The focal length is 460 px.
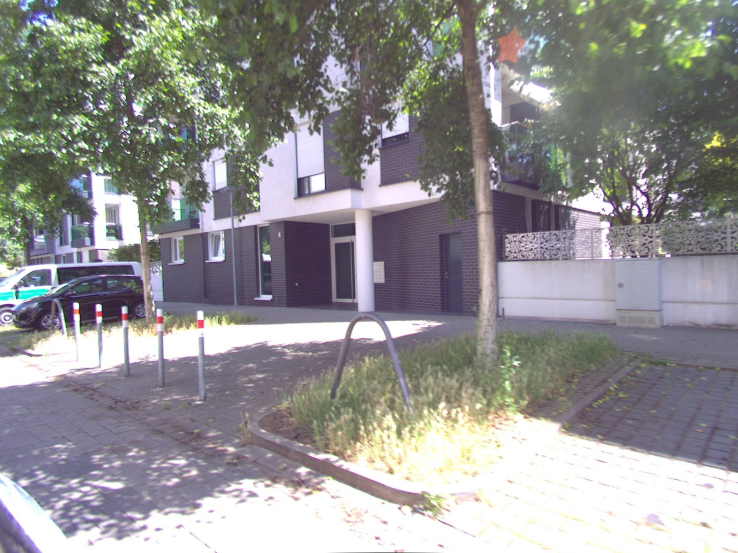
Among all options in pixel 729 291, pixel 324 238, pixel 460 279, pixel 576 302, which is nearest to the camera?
pixel 729 291

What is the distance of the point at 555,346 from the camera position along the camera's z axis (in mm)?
5685

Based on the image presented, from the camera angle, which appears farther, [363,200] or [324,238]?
[324,238]

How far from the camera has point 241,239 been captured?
18126 mm

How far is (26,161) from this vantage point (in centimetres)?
975

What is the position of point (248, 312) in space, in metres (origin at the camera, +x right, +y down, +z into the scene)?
(-3.99, 1.15, 15.52)

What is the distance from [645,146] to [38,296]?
15875 mm

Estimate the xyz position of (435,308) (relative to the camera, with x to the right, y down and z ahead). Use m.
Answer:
(1.85, 0.87, 12.71)

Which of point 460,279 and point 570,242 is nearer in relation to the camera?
point 570,242

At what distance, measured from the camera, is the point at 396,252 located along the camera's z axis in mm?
14554

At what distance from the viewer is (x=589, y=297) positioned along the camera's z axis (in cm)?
948

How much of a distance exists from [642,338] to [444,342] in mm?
3246

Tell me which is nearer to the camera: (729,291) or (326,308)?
(729,291)

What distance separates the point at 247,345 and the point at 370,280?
5.67 meters

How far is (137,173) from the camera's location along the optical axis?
34.1 feet

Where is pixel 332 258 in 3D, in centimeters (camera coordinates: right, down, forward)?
(-139, -69, 1794)

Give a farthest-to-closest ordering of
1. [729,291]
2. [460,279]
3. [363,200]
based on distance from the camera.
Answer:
[363,200], [460,279], [729,291]

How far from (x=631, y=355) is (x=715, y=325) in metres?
3.42

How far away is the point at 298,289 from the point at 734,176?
12984 millimetres

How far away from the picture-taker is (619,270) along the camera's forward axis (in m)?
8.76

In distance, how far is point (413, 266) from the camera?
1373 cm

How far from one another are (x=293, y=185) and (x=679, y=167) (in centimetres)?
1061

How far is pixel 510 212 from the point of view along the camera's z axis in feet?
37.6
